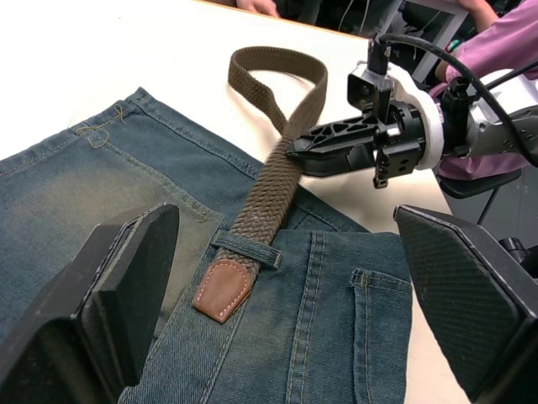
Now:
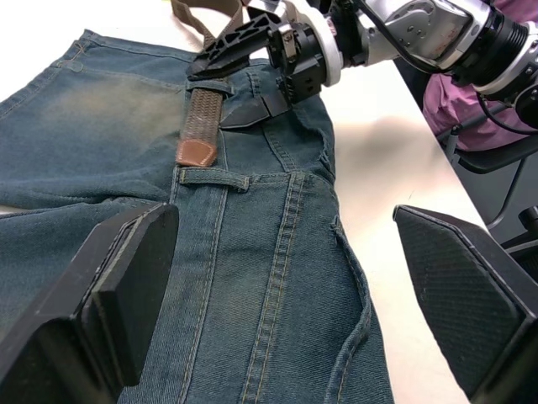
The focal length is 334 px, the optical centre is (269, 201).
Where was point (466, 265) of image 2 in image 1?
on the gripper
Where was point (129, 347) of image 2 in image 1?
on the gripper
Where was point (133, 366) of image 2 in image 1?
on the gripper
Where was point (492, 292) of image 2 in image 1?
on the gripper
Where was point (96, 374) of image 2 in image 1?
on the gripper
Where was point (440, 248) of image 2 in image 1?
on the gripper
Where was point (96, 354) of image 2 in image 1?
on the gripper
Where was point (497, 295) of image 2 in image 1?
on the gripper
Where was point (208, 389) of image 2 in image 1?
out of view
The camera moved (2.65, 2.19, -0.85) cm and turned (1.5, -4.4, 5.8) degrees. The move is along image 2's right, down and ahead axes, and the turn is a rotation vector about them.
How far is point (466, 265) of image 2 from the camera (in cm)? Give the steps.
In image 1: it moves with the camera, so can't triangulate
Depth by eye ≈ 6.9 cm
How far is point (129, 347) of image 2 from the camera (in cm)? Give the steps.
In image 1: it moves with the camera, so can't triangulate
Depth by eye ≈ 6.5 cm
